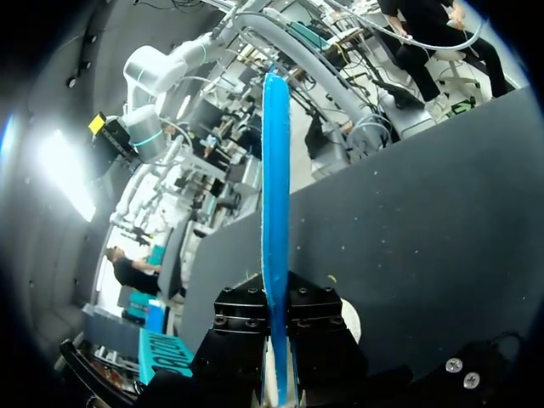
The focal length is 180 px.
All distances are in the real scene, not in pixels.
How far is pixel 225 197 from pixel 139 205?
45.96 inches

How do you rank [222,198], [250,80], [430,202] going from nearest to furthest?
[430,202], [222,198], [250,80]

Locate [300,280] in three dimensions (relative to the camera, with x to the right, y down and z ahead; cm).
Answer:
(1.3, 4.0, 9.4)

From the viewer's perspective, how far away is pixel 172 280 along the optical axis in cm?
100.7

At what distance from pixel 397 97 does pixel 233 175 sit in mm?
1741

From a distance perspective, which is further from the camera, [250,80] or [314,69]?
[250,80]

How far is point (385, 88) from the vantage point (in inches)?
24.50

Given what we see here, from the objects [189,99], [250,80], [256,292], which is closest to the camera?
[256,292]

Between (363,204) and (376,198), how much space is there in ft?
0.058

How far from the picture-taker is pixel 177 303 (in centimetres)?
102.0

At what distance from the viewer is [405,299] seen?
0.114 meters

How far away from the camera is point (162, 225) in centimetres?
342.2

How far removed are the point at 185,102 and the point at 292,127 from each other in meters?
3.696

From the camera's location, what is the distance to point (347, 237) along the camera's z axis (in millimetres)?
196

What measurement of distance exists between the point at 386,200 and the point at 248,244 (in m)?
0.273

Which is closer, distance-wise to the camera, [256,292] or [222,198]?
[256,292]

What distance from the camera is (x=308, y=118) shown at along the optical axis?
2059mm

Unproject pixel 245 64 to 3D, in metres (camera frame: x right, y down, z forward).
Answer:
(-0.729, -3.307, 3.071)

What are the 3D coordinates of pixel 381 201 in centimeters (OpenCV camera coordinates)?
(11.8, -0.9, 17.9)

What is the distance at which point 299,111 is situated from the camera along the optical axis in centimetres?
237.3

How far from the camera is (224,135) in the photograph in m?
2.107

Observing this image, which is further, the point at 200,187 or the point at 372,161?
the point at 200,187

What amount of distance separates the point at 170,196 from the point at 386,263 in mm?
4211
